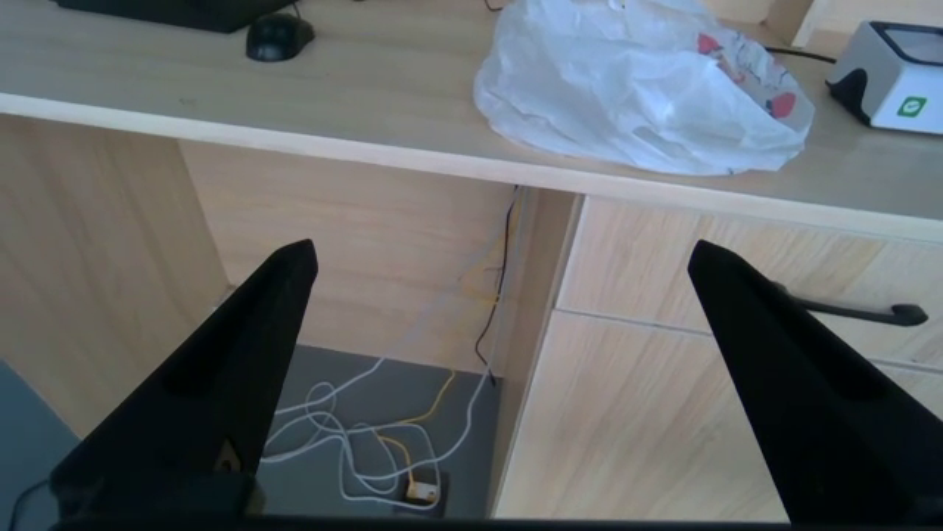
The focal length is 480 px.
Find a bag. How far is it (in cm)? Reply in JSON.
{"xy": [624, 81], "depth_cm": 29.3}
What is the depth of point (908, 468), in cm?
6.9
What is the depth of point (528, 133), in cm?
37.9
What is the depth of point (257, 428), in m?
0.094
